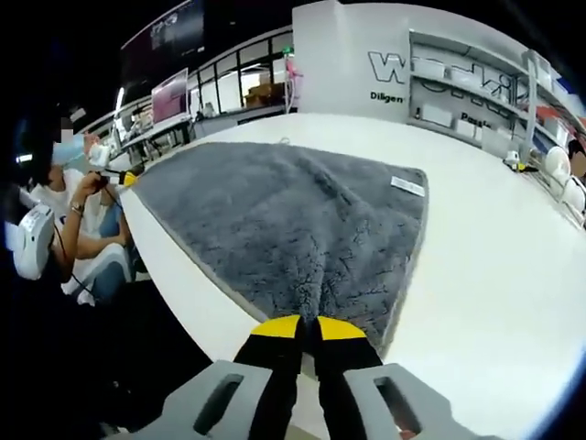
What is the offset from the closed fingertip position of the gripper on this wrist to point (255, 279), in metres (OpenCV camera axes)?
(-0.049, -0.016, 0.016)

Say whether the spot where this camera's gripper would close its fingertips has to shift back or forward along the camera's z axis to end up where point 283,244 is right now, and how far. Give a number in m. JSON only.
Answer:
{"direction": "forward", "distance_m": 0.039}

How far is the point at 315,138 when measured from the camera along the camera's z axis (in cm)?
51.0

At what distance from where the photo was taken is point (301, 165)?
321 millimetres

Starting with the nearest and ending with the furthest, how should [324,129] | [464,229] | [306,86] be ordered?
[464,229] → [324,129] → [306,86]

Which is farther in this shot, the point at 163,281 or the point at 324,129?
the point at 324,129

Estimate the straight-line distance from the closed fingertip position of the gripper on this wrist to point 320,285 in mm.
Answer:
16

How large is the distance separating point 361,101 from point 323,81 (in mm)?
652

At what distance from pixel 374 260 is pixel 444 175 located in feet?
1.006

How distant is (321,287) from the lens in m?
0.131

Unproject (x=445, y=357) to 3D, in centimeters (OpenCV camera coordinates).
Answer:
(9.4, 8.5, 7.9)

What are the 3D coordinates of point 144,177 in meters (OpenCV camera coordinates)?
(-0.467, -0.149, 0.412)

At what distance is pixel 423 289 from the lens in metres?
0.125

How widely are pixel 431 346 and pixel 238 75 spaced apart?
534.7cm

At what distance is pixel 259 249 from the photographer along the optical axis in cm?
16.5

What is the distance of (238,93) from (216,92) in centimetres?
91.5

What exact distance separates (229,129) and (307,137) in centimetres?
59.9

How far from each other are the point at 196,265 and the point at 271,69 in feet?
14.882

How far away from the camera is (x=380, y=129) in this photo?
672 millimetres

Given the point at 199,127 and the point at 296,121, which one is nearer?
the point at 296,121

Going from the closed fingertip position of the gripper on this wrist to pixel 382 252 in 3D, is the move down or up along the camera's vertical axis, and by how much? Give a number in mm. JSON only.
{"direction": "up", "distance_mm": 35}

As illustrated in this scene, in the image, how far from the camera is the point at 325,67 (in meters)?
2.138

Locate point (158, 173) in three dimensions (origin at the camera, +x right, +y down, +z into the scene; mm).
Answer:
(-395, -149, 406)

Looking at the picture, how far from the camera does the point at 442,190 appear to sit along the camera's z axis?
9.83 inches

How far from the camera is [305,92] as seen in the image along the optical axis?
2.494 m

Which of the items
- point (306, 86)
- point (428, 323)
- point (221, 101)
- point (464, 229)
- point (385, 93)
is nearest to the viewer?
point (428, 323)

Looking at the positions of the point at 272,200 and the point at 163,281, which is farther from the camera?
the point at 272,200
